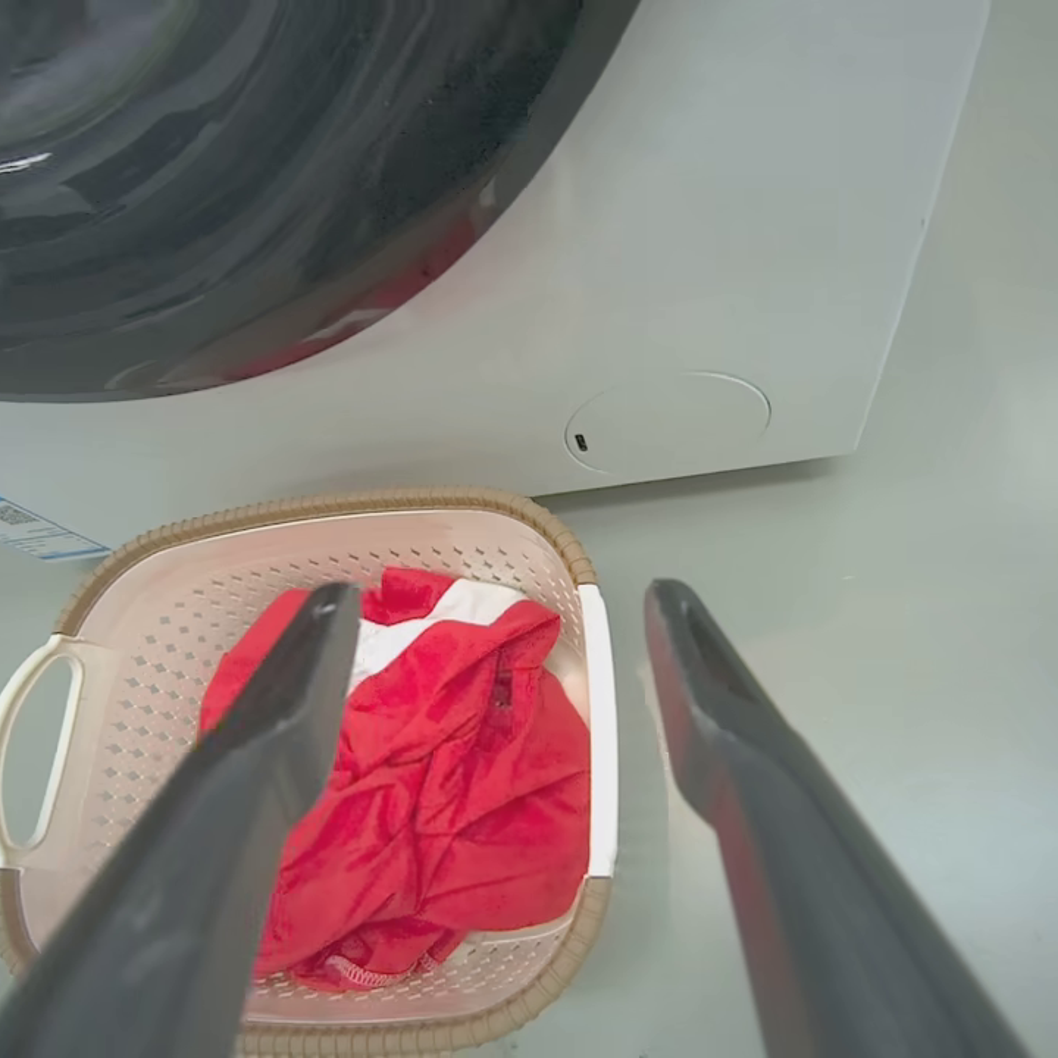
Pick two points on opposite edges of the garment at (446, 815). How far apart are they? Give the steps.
True span ≈ 19.4 cm
Opposite edges: (404, 975), (506, 590)
Span in the image = √((506 - 404)² + (975 - 590)²) = 398 px
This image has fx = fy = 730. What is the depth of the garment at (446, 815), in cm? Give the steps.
Distance = focal length × true span / span in the image = 730 × 19.4 / 398 = 35.6 cm
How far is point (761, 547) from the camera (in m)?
0.469
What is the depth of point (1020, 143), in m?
0.537
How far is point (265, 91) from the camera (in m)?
0.228
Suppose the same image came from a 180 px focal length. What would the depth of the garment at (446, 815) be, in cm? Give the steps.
Distance = focal length × true span / span in the image = 180 × 19.4 / 398 = 8.8 cm
